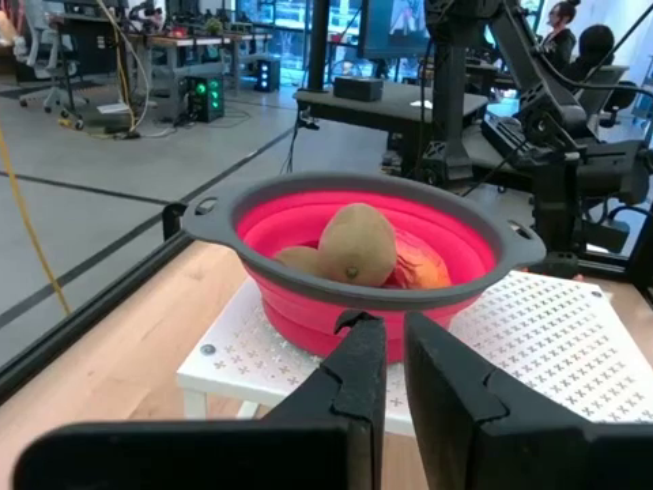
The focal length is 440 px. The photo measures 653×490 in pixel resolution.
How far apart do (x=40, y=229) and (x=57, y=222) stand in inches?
4.16

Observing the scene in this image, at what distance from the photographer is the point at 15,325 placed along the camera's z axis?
181.4cm

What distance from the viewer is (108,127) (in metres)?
4.35

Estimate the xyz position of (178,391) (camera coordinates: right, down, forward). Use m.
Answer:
(-0.144, 0.143, 0.436)

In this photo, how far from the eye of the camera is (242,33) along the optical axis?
532.2 centimetres

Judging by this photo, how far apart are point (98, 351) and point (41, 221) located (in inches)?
102.01

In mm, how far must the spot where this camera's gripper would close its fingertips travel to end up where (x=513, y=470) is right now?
61

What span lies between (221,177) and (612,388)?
134.76 inches

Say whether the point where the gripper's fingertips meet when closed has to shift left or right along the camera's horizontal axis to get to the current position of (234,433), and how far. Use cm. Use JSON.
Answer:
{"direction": "left", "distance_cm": 2.4}

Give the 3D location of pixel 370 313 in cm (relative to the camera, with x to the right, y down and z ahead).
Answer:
(2.4, 3.6, 23.2)

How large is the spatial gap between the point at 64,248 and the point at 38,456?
2694 millimetres

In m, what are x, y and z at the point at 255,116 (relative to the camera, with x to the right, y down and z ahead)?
(-0.843, -1.534, 5.322)

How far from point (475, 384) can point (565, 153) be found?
0.55 metres

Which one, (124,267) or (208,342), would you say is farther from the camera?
(124,267)

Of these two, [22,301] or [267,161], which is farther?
[267,161]

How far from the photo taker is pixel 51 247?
7.794ft

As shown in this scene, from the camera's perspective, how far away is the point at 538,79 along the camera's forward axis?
550 millimetres

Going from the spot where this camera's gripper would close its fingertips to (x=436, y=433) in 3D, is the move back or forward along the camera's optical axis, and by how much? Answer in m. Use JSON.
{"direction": "back", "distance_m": 0.033}

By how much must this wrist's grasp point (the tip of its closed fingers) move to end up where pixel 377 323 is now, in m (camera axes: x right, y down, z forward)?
(-0.005, -0.003, -0.014)

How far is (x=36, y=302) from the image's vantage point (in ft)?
6.42

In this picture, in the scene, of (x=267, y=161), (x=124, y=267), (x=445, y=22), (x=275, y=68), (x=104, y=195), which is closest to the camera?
(x=445, y=22)

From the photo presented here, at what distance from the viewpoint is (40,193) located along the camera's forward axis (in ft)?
9.72

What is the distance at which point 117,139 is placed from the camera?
418.0cm

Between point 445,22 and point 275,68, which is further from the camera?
point 275,68

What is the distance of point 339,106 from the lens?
3.969 feet

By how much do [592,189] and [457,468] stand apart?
55.1cm

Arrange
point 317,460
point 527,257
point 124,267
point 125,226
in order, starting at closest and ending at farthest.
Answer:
point 317,460 → point 527,257 → point 124,267 → point 125,226
